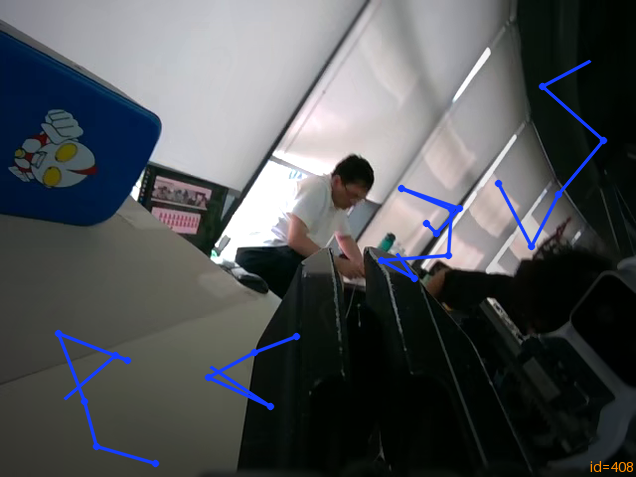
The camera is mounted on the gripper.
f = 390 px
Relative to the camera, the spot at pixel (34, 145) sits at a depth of 0.435 meters.
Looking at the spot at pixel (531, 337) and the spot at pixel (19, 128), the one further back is the spot at pixel (19, 128).
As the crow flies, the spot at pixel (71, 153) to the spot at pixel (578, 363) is 0.536 meters.
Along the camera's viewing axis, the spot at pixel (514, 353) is 0.189 meters out.
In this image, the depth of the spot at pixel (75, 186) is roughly 0.498 meters.
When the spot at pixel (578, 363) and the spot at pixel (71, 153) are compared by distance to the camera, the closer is the spot at pixel (578, 363).
